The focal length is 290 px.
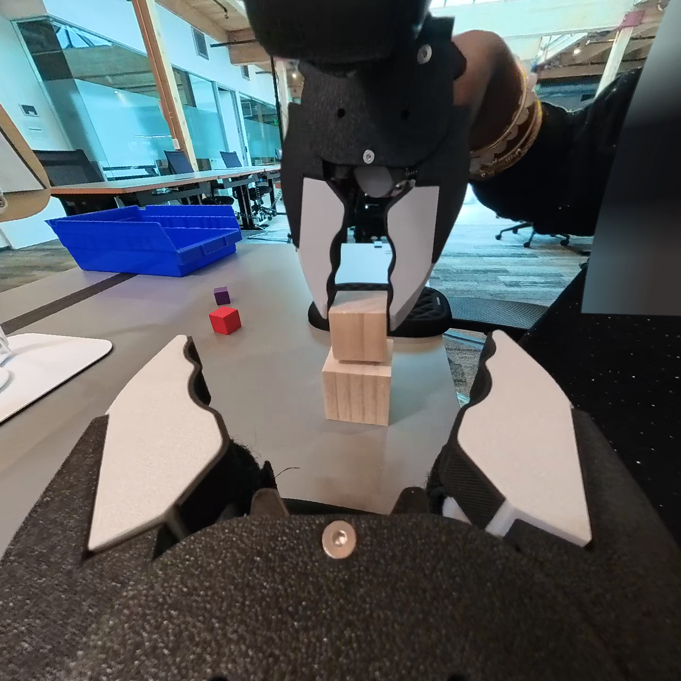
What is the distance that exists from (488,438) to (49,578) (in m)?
0.091

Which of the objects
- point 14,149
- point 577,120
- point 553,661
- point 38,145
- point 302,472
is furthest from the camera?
point 38,145

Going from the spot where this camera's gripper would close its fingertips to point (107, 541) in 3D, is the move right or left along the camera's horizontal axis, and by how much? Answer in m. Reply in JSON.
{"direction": "left", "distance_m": 0.044}

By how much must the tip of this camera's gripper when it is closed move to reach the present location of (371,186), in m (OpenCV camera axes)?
(0.019, -0.086, 0.031)

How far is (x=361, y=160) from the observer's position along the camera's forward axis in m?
0.146

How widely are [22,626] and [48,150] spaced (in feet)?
11.204

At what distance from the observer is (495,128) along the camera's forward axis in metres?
0.205

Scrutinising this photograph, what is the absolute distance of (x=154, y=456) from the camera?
0.068 m

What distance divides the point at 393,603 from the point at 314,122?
179 mm

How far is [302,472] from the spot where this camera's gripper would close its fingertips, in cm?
11.5

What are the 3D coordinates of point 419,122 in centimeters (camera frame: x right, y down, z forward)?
(3.7, -10.1, 13.3)

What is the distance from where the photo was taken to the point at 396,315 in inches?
7.43

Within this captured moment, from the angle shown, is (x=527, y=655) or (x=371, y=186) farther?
(x=371, y=186)

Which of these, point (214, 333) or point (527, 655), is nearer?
point (527, 655)

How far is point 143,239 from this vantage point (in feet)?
1.690

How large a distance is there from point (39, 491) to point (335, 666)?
0.260 metres

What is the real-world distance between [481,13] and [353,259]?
648.9 centimetres

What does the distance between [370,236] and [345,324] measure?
93.43 inches

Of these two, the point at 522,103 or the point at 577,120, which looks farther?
the point at 577,120

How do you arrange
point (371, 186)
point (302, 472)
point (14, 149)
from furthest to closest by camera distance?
1. point (14, 149)
2. point (302, 472)
3. point (371, 186)

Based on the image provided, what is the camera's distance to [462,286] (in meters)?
2.195

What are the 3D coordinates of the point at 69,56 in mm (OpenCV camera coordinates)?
(-3589, -3758, 3786)

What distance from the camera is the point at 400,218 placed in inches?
6.24

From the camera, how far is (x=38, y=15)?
136.35 inches

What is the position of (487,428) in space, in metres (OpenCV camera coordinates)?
(0.038, 0.023, 0.074)

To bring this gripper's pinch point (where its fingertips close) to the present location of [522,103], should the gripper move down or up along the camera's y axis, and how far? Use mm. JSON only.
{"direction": "up", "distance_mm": 157}

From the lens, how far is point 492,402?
82mm
